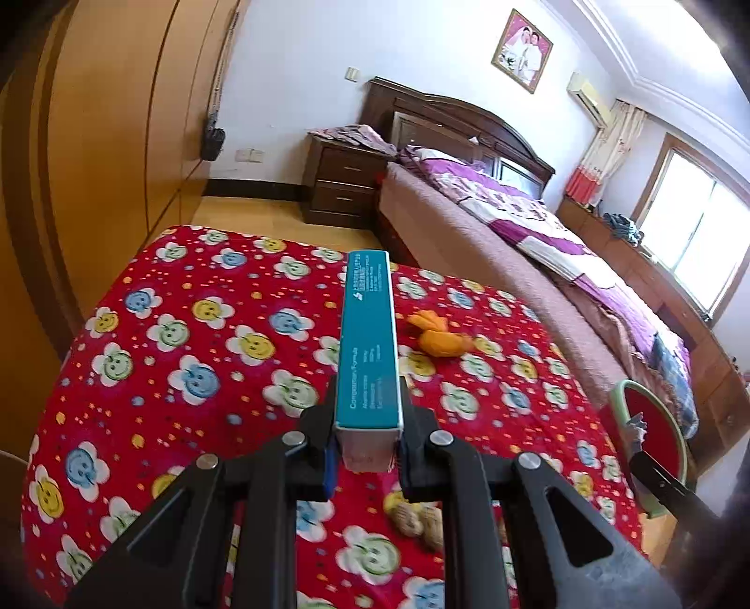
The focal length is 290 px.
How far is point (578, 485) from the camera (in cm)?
18.5
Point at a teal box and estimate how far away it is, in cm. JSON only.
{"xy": [368, 394], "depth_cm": 7.9}
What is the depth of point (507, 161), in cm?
207.5
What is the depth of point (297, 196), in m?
1.798
